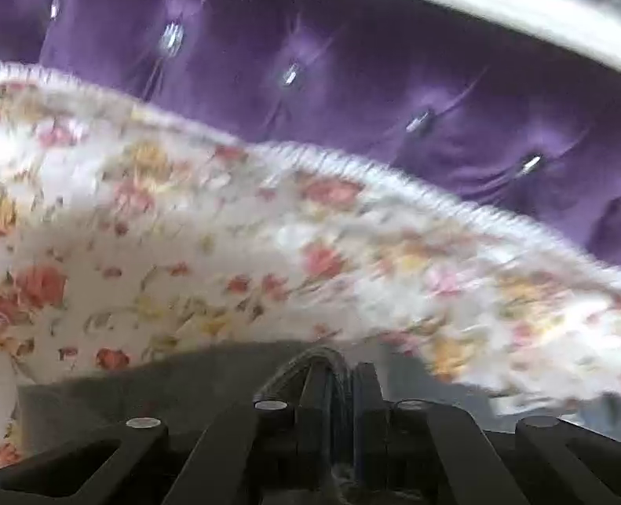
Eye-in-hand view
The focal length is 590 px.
- Pick the nearer of the small grey garment @ x=164, y=388 and pixel x=447, y=295.
- The small grey garment @ x=164, y=388.
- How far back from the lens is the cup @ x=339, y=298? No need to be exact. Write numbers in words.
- Cup not visible.
